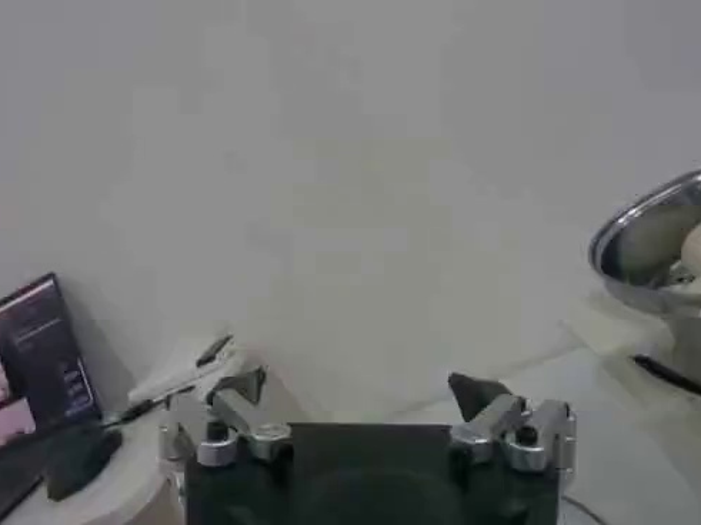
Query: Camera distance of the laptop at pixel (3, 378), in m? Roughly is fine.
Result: The depth is 0.79 m.
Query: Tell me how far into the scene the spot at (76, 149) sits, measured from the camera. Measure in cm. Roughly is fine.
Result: About 73 cm from the camera.
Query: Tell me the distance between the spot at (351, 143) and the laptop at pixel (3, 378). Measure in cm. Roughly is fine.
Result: About 72 cm apart.
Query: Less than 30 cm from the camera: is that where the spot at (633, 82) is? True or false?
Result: false
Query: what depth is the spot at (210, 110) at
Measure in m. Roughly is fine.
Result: 0.68 m from the camera.
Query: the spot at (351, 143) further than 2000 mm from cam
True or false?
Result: false
